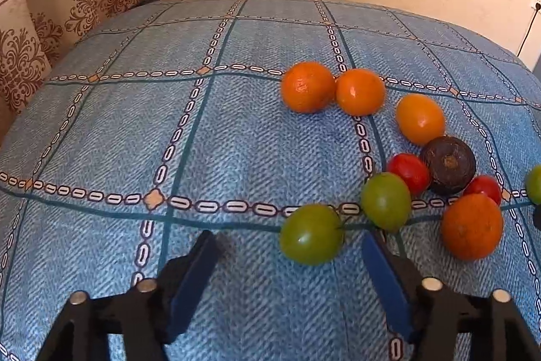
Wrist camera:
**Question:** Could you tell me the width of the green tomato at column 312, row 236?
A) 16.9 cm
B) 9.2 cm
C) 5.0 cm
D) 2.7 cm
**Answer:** D) 2.7 cm

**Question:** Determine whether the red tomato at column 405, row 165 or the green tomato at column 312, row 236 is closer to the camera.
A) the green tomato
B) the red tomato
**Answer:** A) the green tomato

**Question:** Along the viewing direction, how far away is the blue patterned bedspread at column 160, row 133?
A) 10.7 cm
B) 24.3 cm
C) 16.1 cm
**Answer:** C) 16.1 cm

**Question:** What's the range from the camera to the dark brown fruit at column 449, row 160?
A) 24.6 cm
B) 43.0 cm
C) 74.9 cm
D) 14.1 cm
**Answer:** D) 14.1 cm

